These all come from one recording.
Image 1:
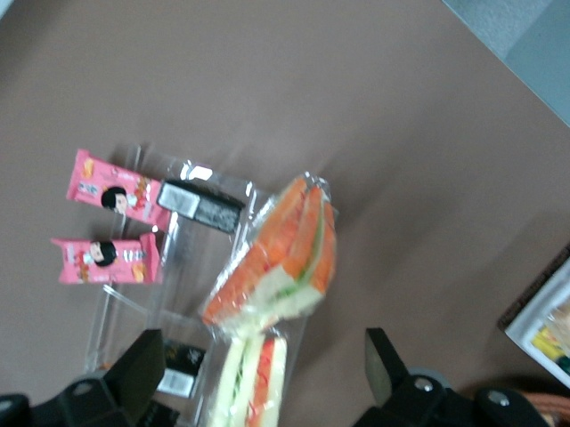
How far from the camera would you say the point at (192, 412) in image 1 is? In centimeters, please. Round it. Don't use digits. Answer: forty-six centimetres
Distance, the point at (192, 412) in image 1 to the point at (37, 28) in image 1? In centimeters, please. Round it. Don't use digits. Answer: fifty-three centimetres
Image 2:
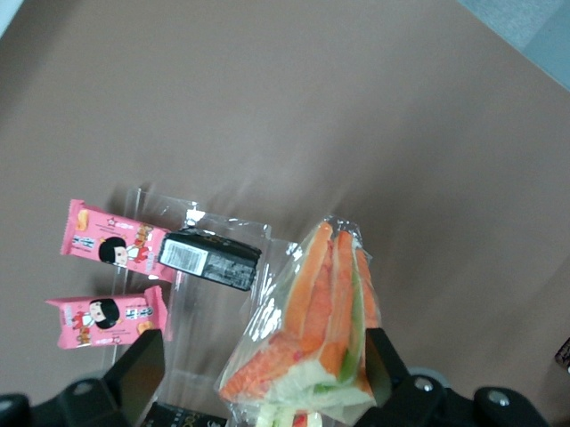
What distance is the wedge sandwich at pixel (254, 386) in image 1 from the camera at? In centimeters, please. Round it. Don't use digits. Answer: twenty-eight centimetres
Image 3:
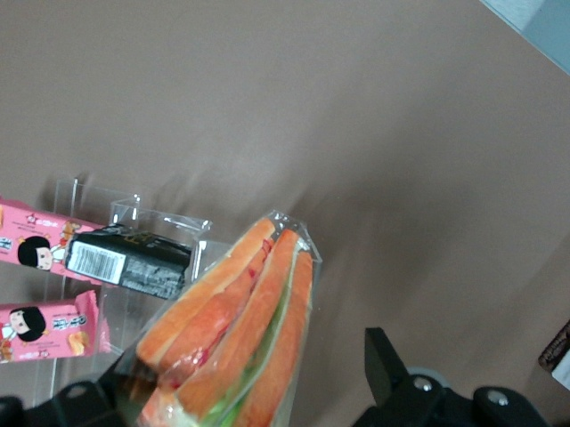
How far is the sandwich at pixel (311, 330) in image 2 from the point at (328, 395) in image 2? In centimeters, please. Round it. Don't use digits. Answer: three centimetres
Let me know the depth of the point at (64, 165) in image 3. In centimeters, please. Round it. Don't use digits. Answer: thirty-five centimetres
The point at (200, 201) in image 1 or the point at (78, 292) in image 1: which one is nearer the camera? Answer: the point at (200, 201) in image 1
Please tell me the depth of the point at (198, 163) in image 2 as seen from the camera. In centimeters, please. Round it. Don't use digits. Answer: thirty-nine centimetres
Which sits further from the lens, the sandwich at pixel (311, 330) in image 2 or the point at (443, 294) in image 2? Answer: the point at (443, 294) in image 2
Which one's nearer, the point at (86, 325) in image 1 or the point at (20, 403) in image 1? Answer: the point at (20, 403) in image 1
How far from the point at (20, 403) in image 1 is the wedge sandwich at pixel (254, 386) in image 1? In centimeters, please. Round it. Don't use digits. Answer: twenty-one centimetres
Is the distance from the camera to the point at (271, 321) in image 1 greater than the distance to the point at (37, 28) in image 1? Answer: no
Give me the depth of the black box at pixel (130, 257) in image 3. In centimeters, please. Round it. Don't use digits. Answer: twenty-one centimetres
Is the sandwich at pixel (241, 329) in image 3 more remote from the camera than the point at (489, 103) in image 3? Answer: no
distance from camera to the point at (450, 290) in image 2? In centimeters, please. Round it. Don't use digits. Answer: forty centimetres
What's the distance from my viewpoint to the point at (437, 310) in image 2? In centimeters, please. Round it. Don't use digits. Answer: forty-one centimetres
